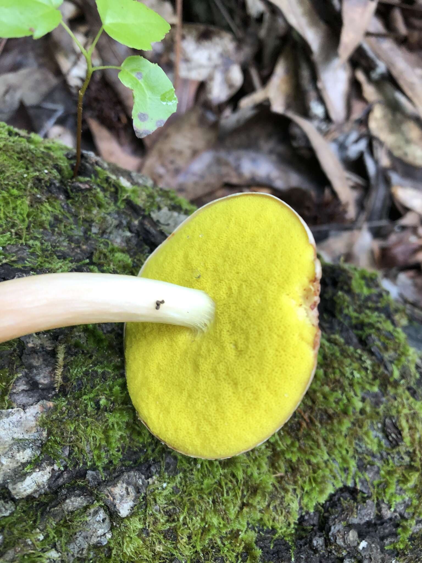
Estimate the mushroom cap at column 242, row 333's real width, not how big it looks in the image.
2.6 in.
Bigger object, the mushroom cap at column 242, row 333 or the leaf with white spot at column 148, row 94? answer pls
The mushroom cap.
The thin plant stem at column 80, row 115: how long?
1.7 in.
